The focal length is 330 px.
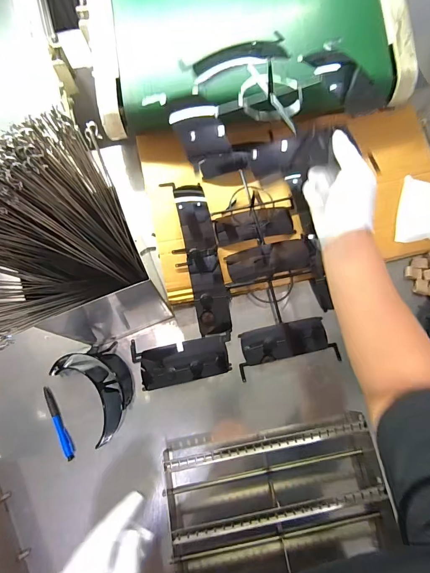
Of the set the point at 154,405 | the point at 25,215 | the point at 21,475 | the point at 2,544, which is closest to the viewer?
the point at 25,215

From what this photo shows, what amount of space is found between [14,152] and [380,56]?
0.66 m

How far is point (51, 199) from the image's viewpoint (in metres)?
0.38

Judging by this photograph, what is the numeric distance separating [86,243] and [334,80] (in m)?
0.52

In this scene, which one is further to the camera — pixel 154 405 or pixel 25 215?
pixel 154 405

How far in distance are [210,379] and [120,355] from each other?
0.61 m

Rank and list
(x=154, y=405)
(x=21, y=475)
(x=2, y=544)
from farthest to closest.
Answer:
(x=154, y=405) → (x=21, y=475) → (x=2, y=544)

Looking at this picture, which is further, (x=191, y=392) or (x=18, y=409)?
(x=191, y=392)

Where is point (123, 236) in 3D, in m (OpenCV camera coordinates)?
(-0.134, -0.073, 0.477)

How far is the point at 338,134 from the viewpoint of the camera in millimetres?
416

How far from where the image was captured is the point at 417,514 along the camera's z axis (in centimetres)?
25.0

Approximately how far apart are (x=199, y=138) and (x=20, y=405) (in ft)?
1.90

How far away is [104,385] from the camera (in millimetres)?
520

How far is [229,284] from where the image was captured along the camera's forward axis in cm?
59.2

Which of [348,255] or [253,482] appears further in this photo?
[253,482]

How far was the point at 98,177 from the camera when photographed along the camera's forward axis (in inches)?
16.58

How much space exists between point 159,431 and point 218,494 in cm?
56.1

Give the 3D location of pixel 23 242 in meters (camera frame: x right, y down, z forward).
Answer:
(-0.225, -0.051, 0.383)

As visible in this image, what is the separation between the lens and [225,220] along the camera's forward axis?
2.065 feet

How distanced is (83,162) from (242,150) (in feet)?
1.04

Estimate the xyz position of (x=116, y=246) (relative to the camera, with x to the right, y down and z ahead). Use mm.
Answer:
(-143, -58, 472)

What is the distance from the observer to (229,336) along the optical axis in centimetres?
58.4

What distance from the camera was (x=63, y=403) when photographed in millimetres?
566
